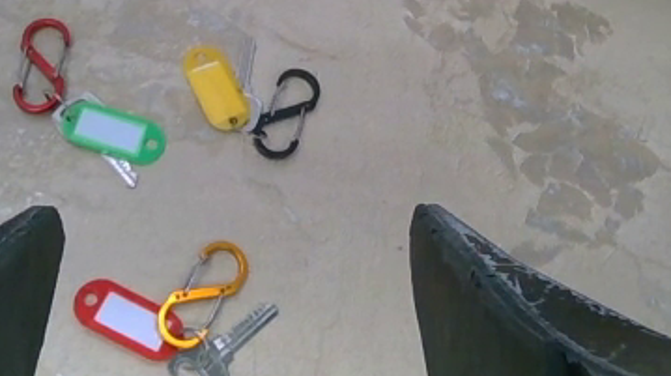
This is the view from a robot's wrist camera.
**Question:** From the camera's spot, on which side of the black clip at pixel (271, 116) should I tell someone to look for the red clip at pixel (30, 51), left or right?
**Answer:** left

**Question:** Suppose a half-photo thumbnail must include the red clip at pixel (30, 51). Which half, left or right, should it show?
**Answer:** left

